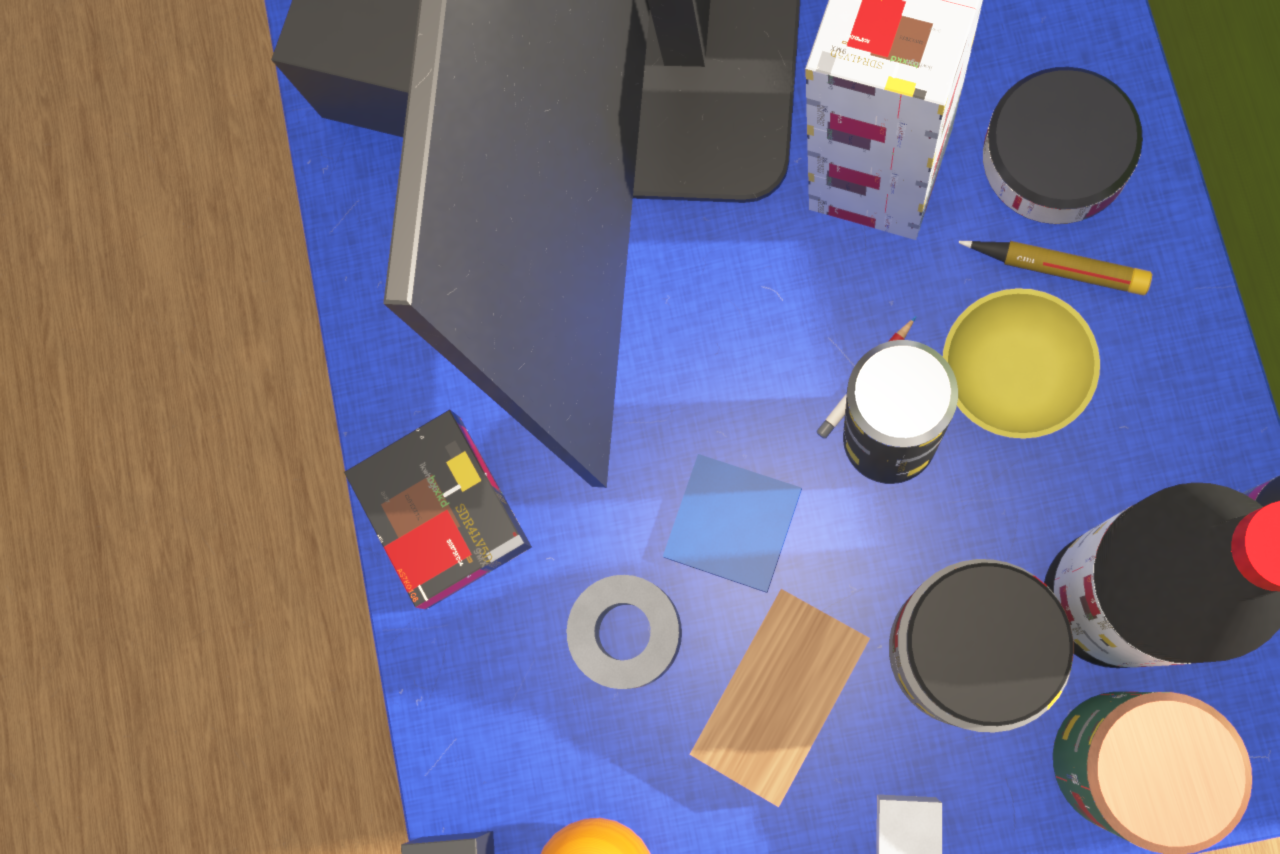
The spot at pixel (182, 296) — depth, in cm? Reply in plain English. The z-distance from the camera to the spot at pixel (182, 296) is 188.9 centimeters.
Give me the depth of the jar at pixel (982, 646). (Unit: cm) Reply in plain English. Along the camera's viewing axis, the jar at pixel (982, 646) is 65.8 centimeters out.
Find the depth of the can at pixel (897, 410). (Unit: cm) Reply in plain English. In this image, the depth of the can at pixel (897, 410) is roughly 67.5 centimeters.
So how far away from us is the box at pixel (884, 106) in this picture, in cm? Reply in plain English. Seen from the camera, the box at pixel (884, 106) lies at a depth of 65.8 centimeters.
